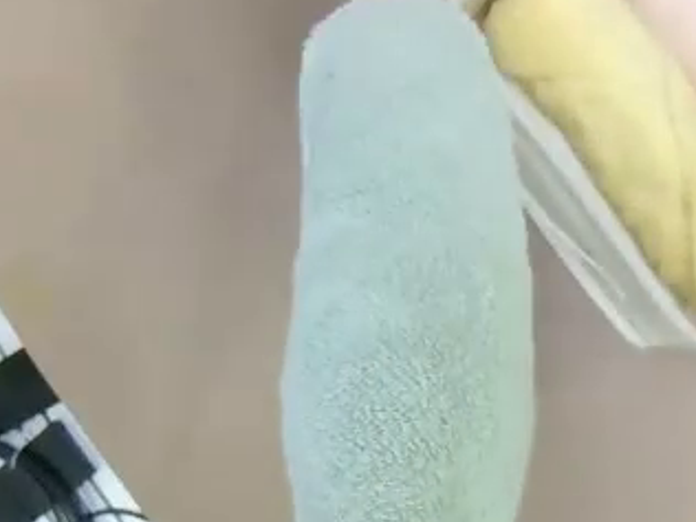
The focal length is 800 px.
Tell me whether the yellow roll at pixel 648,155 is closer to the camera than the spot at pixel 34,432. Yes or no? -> Yes
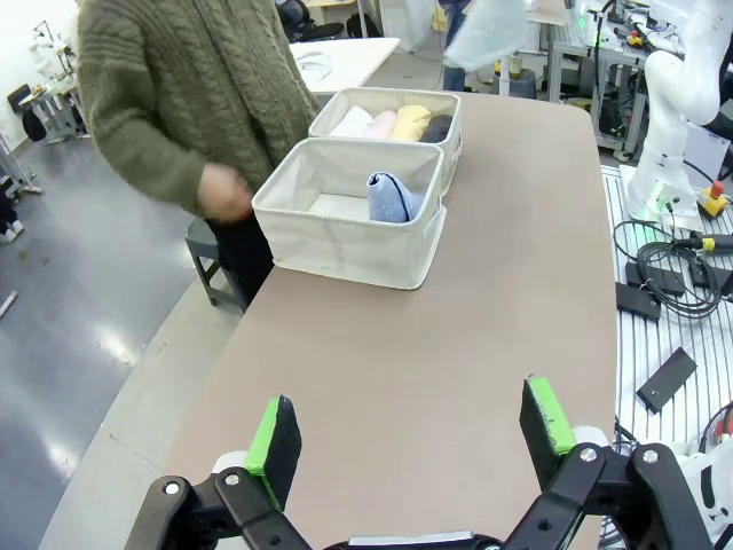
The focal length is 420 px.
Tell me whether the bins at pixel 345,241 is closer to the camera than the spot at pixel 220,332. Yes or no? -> Yes
